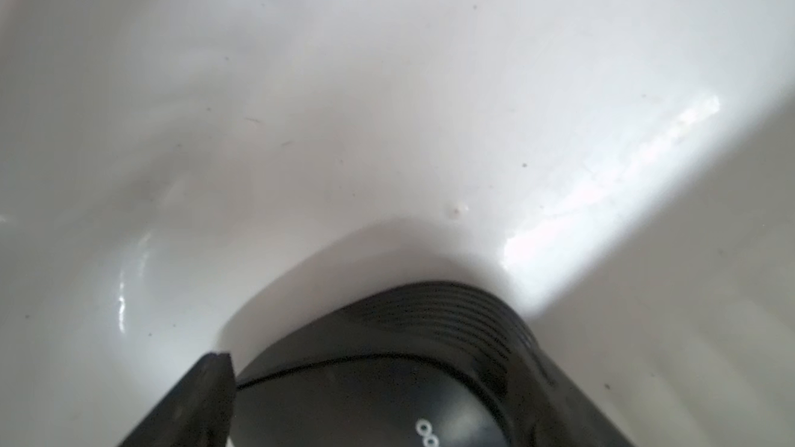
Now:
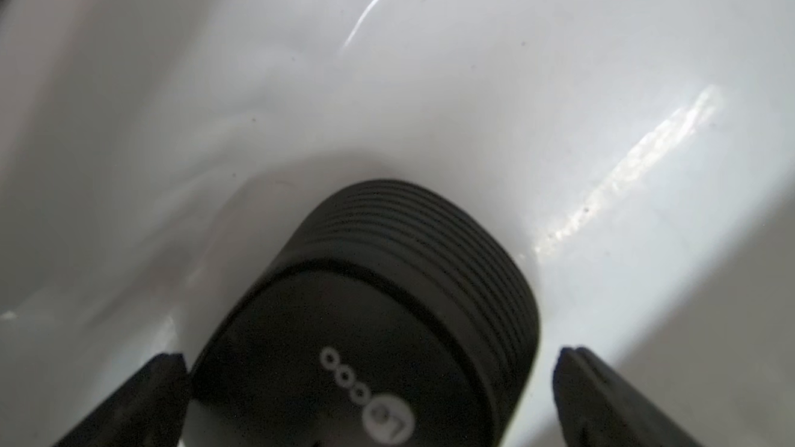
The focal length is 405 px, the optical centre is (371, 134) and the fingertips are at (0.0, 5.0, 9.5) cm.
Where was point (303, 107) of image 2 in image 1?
[273, 50]
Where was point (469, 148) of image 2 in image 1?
[423, 99]
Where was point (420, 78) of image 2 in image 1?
[380, 31]
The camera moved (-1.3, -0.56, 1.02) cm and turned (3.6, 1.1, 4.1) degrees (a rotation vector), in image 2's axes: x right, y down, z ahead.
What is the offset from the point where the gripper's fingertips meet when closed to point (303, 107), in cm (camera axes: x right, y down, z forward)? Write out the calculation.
In image 1: (273, 50)
Lens distortion: small
Corrected for the turn = (273, 50) rotated by (-3.6, -1.1, -4.1) degrees = (261, 83)
Parallax in x = 261 - 303 = -42 px
Pixels from centre = 261 - 371 = -110 px
Depth = (focal length × move right - pixels from centre × move ahead) / parallax = (405 × (-1.3) - (-110) × 1.02) / (-42) = (-526.5 - (-112.2)) / (-42) = -414.3 / (-42) = 9.9 cm
Right of the camera = (x - centre x) × depth / focal length = (303 - 371) × 9.9 / 405 = -1.7 cm
Down from the camera = (y - centre y) × depth / focal length = (107 - 134) × 9.9 / 405 = -0.7 cm
Offset = (right, down, depth) - fingertips = (-1.7, -0.7, 9.9) - (0.0, 5.0, 9.5) = (-1.7, -5.7, 0.4) cm
Between the fingers? no
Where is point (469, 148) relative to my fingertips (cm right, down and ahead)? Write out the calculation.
In image 1: (423, 99)
Lens distortion: small
Corrected for the turn = (423, 99) rotated by (-3.6, -1.1, -4.1) degrees = (413, 121)
Parallax in x = 413 - 469 = -56 px
Pixels from centre = 413 - 371 = 42 px
Depth = (focal length × move right - pixels from centre × move ahead) / parallax = (405 × (-1.3) - 42 × 1.02) / (-56) = (-526.5 - 42.84) / (-56) = -569.34 / (-56) = 10.2 cm
Right of the camera = (x - centre x) × depth / focal length = (469 - 371) × 10.2 / 405 = 2.5 cm
Down from the camera = (y - centre y) × depth / focal length = (148 - 134) × 10.2 / 405 = 0.4 cm
Offset = (right, down, depth) - fingertips = (2.5, 0.4, 10.2) - (0.0, 5.0, 9.5) = (2.5, -4.6, 0.7) cm
Between the fingers? no
